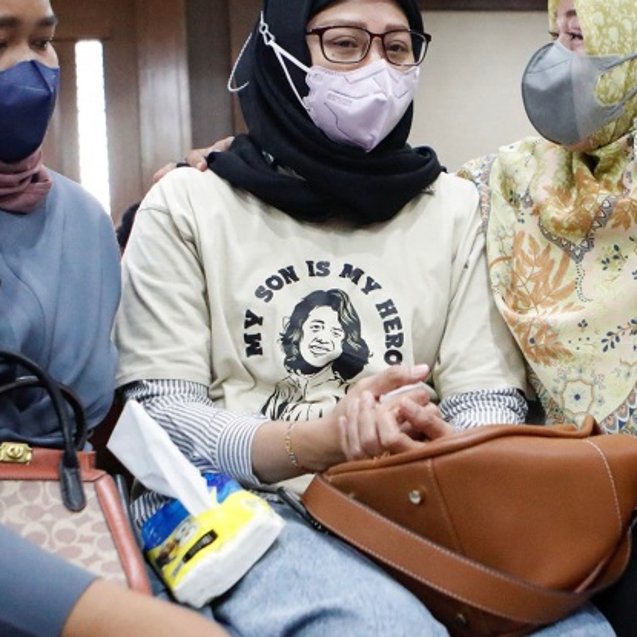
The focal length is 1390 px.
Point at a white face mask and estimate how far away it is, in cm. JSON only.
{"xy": [353, 97], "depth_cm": 148.0}
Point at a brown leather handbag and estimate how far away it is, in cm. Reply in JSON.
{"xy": [493, 522], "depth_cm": 116.9}
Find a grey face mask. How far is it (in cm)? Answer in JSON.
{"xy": [577, 79], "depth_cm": 154.9}
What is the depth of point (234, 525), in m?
1.146
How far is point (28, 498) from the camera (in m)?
1.099
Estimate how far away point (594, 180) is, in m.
1.565
